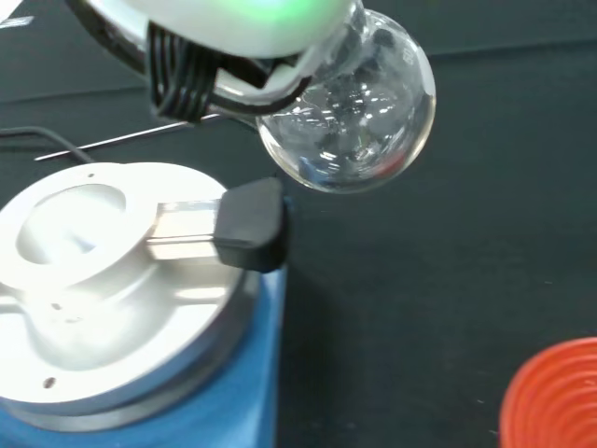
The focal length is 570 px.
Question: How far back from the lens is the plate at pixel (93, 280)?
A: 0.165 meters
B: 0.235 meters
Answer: B

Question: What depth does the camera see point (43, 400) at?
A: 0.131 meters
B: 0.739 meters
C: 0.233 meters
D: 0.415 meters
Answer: C

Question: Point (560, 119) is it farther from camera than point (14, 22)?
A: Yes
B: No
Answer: B

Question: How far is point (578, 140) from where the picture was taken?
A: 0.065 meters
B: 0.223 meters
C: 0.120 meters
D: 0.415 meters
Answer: D

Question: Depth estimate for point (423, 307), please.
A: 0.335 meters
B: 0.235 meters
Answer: A

